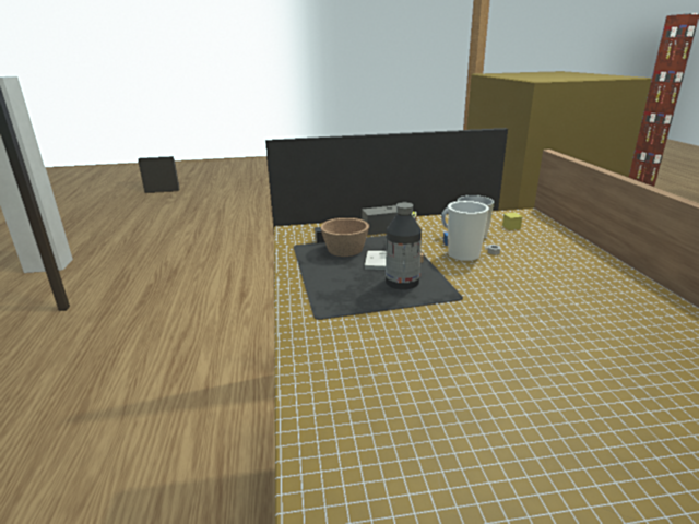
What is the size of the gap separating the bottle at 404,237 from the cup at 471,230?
About 127 mm.
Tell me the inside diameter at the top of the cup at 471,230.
About 75 mm.
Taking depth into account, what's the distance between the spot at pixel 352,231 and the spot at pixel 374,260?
About 131 mm.
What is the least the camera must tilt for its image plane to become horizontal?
About 65°.
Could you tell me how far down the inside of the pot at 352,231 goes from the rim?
About 49 mm.
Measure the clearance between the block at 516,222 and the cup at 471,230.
About 164 mm.
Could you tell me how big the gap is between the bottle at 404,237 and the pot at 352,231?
About 115 mm.
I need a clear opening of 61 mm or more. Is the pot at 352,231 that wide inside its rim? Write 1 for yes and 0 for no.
1
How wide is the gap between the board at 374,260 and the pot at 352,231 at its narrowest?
About 17 mm.
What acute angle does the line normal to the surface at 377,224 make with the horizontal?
About 0°.
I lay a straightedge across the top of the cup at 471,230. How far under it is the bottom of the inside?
About 102 mm.
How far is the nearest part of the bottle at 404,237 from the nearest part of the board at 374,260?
About 24 mm.
